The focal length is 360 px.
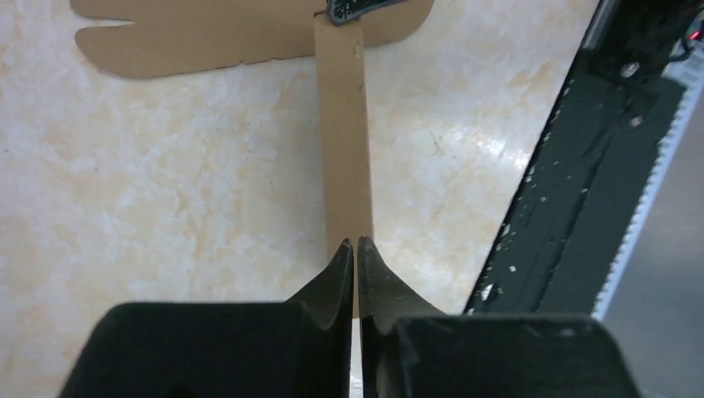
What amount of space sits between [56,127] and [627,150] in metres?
0.582

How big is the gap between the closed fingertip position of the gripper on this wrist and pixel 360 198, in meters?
0.086

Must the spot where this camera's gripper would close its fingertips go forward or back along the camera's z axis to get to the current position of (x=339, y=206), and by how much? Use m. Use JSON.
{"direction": "forward", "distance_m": 0.085}

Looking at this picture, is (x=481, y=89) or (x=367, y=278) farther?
(x=481, y=89)

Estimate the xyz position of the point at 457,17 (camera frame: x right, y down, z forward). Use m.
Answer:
(0.103, -0.188, 0.369)

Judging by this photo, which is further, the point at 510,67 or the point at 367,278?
the point at 510,67

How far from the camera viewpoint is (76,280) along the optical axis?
355 millimetres

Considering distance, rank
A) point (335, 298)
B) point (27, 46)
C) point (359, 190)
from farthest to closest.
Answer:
point (27, 46), point (359, 190), point (335, 298)

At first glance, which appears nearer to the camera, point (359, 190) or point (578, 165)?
point (359, 190)

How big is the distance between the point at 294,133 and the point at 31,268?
0.295m

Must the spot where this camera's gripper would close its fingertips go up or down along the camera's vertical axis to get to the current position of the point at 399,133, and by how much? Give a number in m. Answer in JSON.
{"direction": "up", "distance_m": 0.086}

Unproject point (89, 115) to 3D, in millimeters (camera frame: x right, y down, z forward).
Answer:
(-271, -84, 358)

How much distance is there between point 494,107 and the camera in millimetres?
369

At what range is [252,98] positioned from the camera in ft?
1.190

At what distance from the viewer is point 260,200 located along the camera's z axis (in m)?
0.362

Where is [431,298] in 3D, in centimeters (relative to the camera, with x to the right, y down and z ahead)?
(7.5, 10.2, 36.5)

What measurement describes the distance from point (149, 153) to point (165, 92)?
6.4 centimetres

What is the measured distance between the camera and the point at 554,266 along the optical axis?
364mm

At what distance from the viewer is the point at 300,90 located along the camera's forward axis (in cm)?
36.4

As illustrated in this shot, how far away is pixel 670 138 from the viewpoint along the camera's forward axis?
366 mm

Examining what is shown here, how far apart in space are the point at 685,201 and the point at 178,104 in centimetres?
53.0

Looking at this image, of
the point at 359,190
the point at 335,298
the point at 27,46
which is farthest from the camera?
the point at 27,46

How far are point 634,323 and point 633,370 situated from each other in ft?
0.154

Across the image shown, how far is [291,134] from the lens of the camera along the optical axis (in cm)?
36.3

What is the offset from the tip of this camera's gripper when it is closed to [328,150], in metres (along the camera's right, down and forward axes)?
(-0.019, -0.051, 0.084)

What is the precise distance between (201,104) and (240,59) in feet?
0.197

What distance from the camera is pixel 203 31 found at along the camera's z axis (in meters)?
0.361
